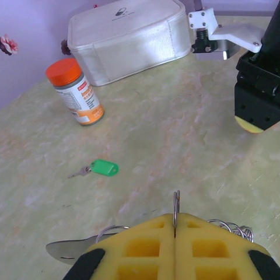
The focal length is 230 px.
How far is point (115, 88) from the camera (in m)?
0.486
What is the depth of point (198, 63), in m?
0.486
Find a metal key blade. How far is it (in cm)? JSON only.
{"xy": [66, 250], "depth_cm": 26.8}
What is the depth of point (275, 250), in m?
0.224
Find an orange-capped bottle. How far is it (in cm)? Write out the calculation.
Location: (75, 91)
Edge pixels: (57, 61), (93, 123)
Size in pixels = √((93 − 57)² + (123 − 61)²) = 72 px
Actual size ≈ 11.4 cm
Distance from the camera = focal length × actual size ÷ size in pixels = 230 × 11.4 ÷ 72 = 36.4 cm
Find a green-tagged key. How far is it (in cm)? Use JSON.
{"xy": [104, 168], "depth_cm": 33.6}
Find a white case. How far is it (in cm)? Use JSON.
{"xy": [126, 30], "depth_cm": 45.5}
